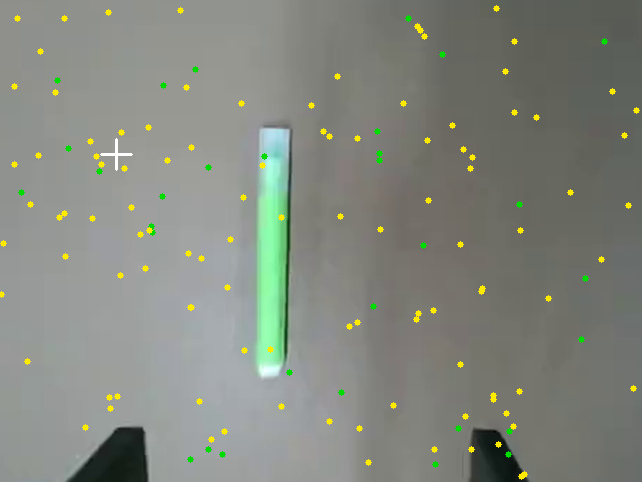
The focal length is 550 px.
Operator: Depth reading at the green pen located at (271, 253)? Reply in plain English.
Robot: That's 29.5 cm.
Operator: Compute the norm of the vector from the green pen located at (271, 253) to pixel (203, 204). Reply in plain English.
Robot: It comes to 4.5 cm.
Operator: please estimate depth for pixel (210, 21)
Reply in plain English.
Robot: 28.3 cm from the camera.
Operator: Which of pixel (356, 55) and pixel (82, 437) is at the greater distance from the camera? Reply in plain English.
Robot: Pixel (82, 437), it's more distant.
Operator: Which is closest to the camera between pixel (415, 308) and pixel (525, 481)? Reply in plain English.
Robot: Pixel (525, 481), it seems.
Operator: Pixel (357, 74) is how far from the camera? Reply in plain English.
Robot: Pixel (357, 74) sits about 28.1 cm away.
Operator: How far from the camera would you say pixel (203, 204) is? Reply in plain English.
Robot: It's 29.7 cm away.
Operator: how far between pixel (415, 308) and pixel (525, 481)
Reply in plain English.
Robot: Approximately 18.8 cm.
